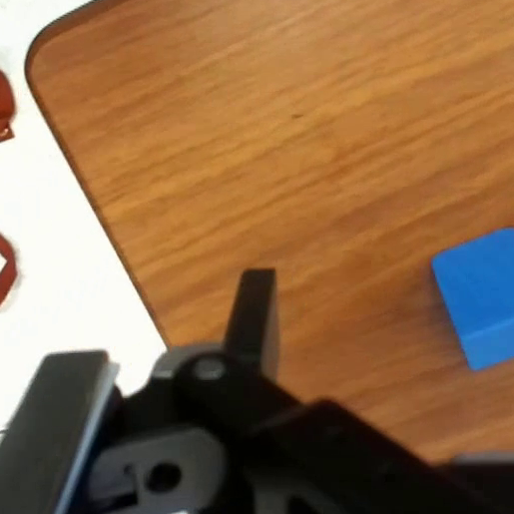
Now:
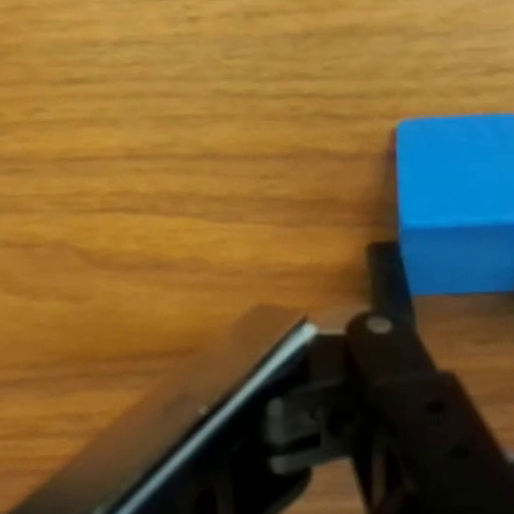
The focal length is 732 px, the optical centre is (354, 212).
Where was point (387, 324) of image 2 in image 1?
on the gripper
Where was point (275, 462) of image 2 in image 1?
on the gripper
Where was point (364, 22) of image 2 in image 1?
out of view
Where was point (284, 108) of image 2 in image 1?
out of view
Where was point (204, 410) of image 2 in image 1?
on the gripper
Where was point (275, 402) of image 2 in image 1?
on the gripper
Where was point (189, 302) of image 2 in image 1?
out of view
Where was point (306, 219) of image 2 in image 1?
out of view
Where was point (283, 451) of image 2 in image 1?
on the gripper
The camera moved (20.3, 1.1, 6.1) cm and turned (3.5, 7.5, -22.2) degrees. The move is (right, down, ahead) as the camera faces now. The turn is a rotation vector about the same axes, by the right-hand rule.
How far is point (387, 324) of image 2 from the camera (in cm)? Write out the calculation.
Match in image 1: it moves with the camera, so can't triangulate
Depth by eye ≈ 12.6 cm
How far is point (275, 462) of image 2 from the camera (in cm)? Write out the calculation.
Match in image 1: it moves with the camera, so can't triangulate
Depth by eye ≈ 11.8 cm
